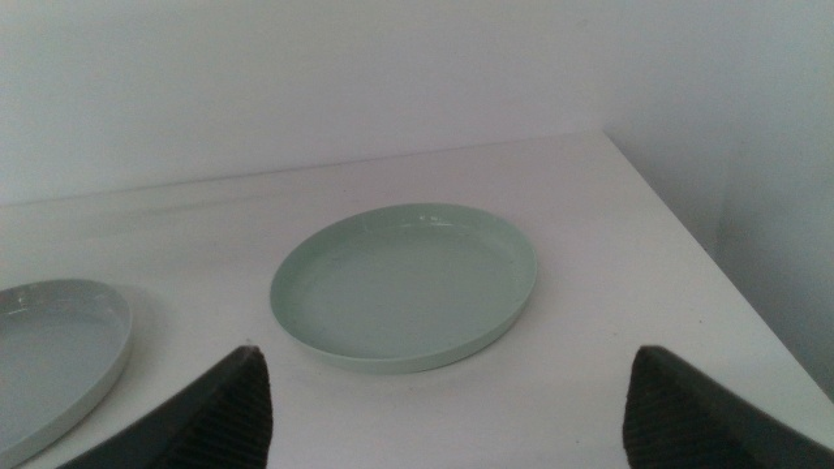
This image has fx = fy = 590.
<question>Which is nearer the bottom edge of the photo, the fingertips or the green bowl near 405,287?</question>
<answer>The fingertips</answer>
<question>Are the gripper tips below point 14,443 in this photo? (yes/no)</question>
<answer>No</answer>
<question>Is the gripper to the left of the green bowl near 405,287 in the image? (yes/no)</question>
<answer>No</answer>
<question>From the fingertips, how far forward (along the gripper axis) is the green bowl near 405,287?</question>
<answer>286 mm</answer>
